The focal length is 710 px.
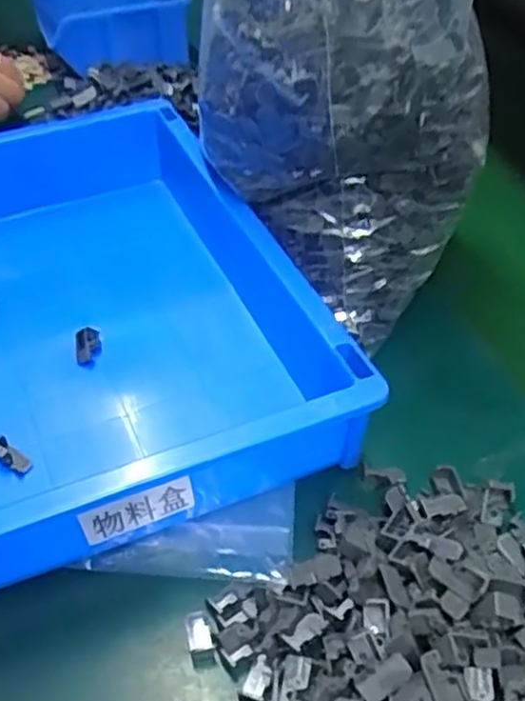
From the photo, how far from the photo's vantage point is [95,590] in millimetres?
316

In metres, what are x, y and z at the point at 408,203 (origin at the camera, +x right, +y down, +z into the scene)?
(0.079, -0.080, 0.399)

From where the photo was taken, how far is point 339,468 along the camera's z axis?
35.4 cm

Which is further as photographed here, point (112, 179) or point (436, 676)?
point (112, 179)

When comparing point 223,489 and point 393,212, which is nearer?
point 223,489

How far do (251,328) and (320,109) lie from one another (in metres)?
0.137

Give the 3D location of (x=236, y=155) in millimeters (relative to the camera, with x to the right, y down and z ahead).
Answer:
(-14, -104, 390)

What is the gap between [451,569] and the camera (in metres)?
0.287

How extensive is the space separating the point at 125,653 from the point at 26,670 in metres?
0.043

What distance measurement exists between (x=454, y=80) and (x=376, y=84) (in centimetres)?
4.6

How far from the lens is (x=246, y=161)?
0.386 meters

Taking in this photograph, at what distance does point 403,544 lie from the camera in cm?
30.4

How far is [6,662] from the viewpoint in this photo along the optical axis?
29.6cm

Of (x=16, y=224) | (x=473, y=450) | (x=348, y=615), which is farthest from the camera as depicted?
(x=16, y=224)

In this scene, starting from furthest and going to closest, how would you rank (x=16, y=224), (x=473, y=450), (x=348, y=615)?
(x=16, y=224) > (x=473, y=450) > (x=348, y=615)

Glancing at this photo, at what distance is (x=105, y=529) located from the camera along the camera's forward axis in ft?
1.007

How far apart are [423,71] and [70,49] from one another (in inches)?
16.66

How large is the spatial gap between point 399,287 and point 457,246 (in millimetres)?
103

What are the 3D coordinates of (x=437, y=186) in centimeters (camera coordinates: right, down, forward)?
(9.5, -8.9, 40.0)

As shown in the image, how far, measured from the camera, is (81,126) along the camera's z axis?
1.581ft

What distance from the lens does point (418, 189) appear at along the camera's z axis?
39.8 centimetres

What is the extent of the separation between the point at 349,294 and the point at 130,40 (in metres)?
0.391

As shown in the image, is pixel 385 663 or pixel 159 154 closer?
pixel 385 663
